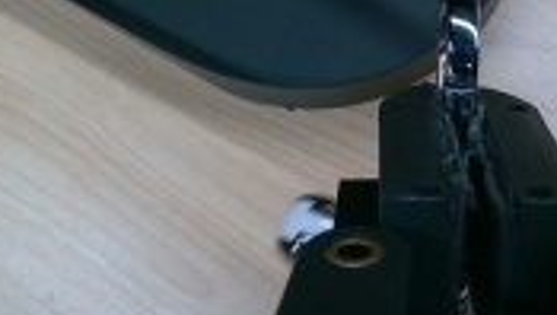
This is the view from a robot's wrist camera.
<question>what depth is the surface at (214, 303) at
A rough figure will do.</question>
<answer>0.24 meters.</answer>
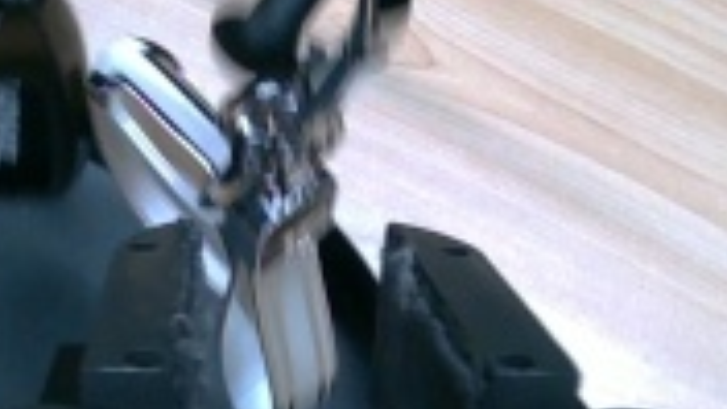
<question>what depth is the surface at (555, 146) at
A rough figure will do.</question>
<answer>0.31 meters.</answer>
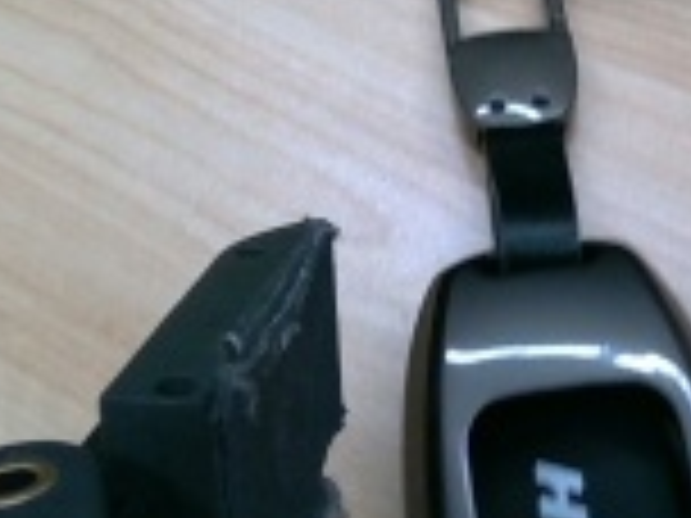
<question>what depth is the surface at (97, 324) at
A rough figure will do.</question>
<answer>0.15 meters.</answer>
